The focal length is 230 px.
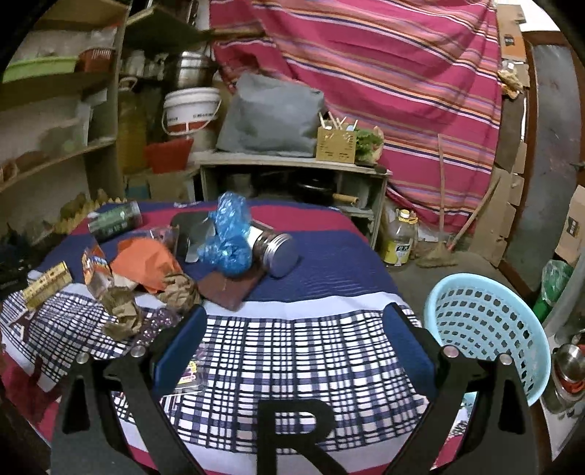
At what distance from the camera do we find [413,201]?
48.75 inches

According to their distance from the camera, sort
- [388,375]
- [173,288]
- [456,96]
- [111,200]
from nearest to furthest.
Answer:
[388,375] < [173,288] < [111,200] < [456,96]

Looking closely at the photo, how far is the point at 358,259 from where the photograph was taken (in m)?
0.33

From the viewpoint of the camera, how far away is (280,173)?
101.4cm

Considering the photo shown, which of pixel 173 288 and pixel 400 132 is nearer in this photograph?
pixel 173 288

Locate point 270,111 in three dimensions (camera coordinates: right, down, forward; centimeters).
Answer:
(-9.2, -51.3, 79.2)

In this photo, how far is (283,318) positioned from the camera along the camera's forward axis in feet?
0.78

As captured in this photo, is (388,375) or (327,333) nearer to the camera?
(388,375)

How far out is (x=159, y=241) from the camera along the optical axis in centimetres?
26.9

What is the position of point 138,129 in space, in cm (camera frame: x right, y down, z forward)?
(-74.5, -53.1, 79.0)

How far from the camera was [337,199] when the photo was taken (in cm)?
83.5

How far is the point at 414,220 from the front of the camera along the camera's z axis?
102.2cm

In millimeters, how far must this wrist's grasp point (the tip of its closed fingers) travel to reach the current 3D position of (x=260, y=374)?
101

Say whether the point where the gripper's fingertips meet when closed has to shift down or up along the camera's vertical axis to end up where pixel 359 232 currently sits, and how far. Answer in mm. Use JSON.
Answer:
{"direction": "up", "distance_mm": 51}

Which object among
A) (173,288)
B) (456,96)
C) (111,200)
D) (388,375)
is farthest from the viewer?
(456,96)

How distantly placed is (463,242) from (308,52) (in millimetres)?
1599

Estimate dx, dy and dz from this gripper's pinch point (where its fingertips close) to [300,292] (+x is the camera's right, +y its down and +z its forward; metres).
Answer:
(0.008, 0.028, 0.147)

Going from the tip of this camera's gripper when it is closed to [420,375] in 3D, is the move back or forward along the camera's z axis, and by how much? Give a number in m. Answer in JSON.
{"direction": "back", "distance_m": 0.066}

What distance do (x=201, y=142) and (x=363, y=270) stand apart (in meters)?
0.99

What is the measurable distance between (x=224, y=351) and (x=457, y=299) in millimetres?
363

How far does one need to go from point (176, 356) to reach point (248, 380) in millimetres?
127

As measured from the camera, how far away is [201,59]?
2.497 feet

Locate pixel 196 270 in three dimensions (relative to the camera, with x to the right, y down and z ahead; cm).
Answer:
(-14.2, 4.5, 30.6)

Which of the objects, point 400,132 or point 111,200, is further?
point 400,132

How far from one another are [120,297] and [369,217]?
888mm

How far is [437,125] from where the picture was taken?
1028 millimetres

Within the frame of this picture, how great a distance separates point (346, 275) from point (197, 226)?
0.742 ft
